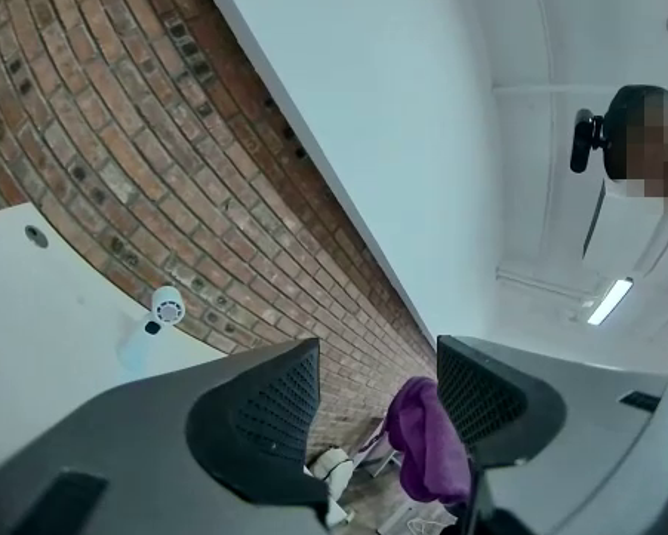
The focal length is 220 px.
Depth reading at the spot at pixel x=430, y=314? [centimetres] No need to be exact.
around 142 centimetres

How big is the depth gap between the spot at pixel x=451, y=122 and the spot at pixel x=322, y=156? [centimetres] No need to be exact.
around 30 centimetres

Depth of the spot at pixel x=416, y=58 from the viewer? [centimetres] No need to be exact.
around 65 centimetres

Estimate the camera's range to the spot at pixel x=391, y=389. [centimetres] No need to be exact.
around 175 centimetres

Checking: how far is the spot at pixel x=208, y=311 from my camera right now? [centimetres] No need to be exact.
around 70 centimetres

